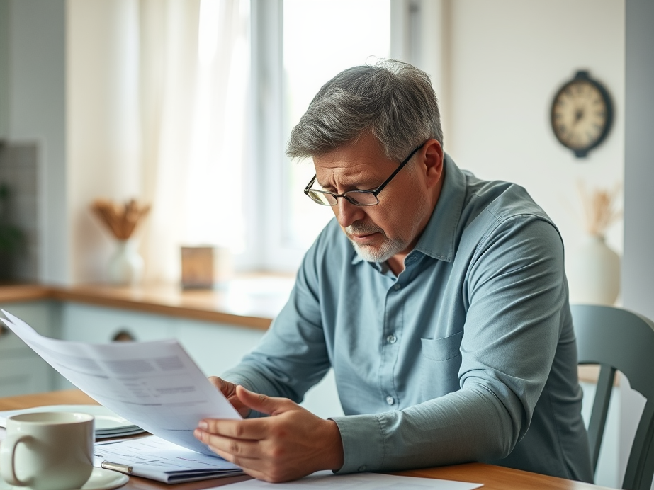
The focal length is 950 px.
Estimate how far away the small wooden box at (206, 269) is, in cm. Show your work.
Edge pixels: (181, 267), (231, 267)
True span ≈ 17.4 cm
Span in the image = 231 − 181 = 50 px
Distance = focal length × true span / span in the image = 950 × 17.4 / 50 = 330.6 cm
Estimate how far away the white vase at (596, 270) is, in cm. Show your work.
Edge pixels: (593, 235), (594, 304)
True span ≈ 16.3 cm
Span in the image = √((594 − 593)² + (304 − 235)²) = 69 px
Distance = focal length × true span / span in the image = 950 × 16.3 / 69 = 224.4 cm
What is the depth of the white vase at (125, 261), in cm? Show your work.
Edge pixels: (131, 238), (130, 283)
True span ≈ 16.0 cm
Span in the image = √((131 − 130)² + (283 − 238)²) = 45 px
Distance = focal length × true span / span in the image = 950 × 16.0 / 45 = 337.8 cm
